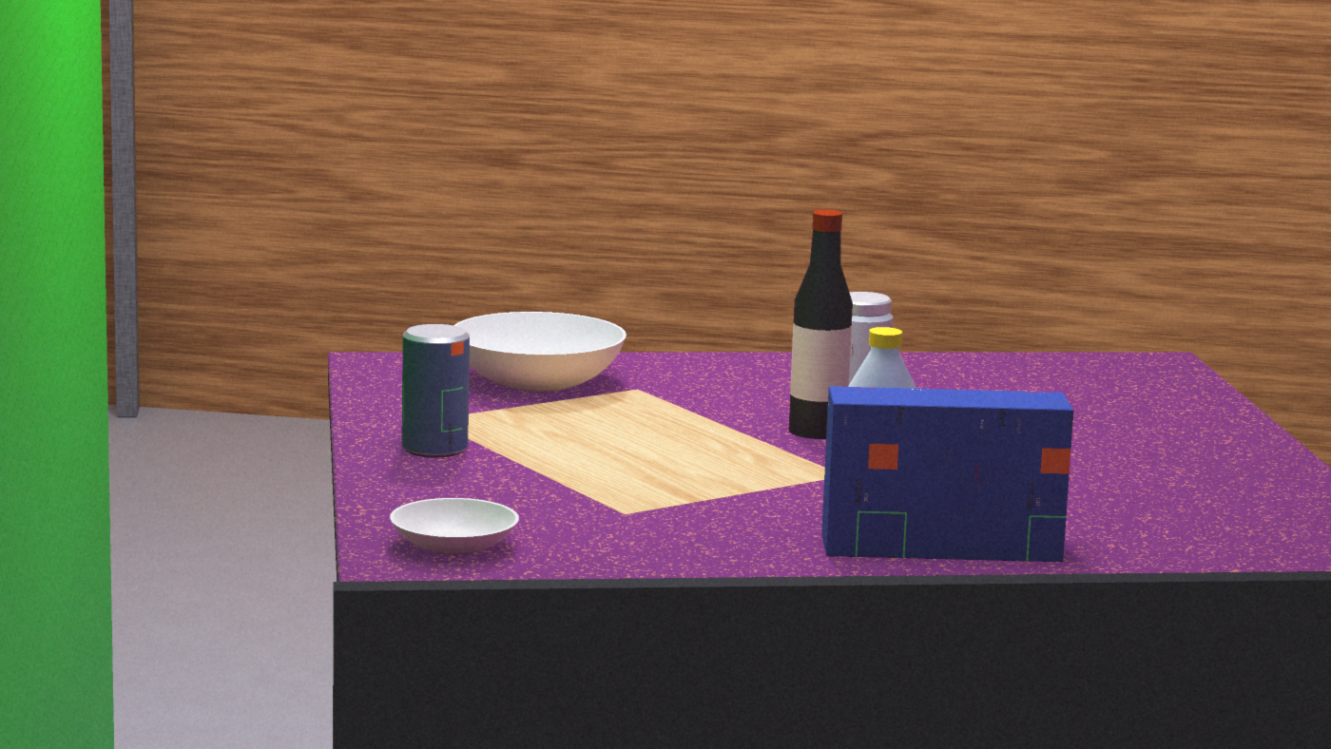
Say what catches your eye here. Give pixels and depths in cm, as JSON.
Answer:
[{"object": "bowl", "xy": [541, 336], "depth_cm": 319.9}, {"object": "bottle", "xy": [819, 330], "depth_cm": 291.4}]

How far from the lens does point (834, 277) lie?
291.3 cm

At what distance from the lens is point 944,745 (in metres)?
2.09

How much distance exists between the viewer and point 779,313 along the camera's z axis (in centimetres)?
586.4

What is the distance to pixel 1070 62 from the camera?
565.5 centimetres

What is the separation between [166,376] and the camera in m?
6.08

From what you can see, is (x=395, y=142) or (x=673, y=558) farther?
(x=395, y=142)

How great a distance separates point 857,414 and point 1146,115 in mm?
3262

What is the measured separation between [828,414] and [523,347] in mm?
678

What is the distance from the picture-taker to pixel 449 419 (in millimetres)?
2825

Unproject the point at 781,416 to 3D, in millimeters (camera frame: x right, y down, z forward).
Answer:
(123, 45, 3022)

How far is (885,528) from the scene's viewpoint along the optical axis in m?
2.57

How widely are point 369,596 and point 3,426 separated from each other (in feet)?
0.99

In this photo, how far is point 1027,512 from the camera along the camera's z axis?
8.420ft

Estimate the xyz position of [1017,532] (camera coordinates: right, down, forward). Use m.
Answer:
(0.316, 0.142, 2.571)

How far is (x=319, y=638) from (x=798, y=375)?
6.611ft

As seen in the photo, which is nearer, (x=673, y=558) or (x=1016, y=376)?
(x=673, y=558)

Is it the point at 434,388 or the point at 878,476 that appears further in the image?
the point at 434,388
